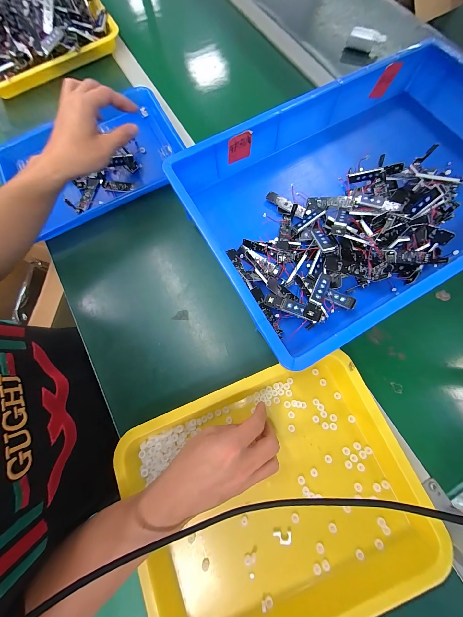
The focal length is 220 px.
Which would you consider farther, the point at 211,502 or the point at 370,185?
the point at 370,185

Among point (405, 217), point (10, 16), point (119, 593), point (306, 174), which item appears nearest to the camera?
point (405, 217)

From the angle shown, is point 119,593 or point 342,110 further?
point 119,593

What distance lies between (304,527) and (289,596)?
0.218 feet

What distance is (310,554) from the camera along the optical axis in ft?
0.852

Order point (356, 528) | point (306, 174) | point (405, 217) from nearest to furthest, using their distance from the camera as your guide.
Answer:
point (356, 528) → point (405, 217) → point (306, 174)

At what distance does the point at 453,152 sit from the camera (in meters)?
0.408

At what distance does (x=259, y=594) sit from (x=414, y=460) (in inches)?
9.65

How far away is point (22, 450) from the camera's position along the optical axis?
0.208 meters

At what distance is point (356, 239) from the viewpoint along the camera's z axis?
1.046 ft

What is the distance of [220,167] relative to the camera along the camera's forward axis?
15.28 inches

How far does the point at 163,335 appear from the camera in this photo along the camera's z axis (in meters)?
0.343

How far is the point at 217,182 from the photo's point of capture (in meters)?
0.407

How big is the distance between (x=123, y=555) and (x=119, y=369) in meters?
0.204

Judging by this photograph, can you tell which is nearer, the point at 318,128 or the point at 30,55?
the point at 318,128

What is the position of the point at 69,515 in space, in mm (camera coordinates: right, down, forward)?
(-206, 264, 280)

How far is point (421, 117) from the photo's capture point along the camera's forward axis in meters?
0.424

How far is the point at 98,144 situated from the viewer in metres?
0.295

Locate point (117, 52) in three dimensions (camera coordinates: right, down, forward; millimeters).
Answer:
(-277, -624, 537)

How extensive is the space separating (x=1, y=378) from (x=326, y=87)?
60.7 cm

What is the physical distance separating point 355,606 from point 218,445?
0.214m

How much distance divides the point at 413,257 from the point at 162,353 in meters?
0.397

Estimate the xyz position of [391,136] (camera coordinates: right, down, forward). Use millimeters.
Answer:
(308, -331, 423)
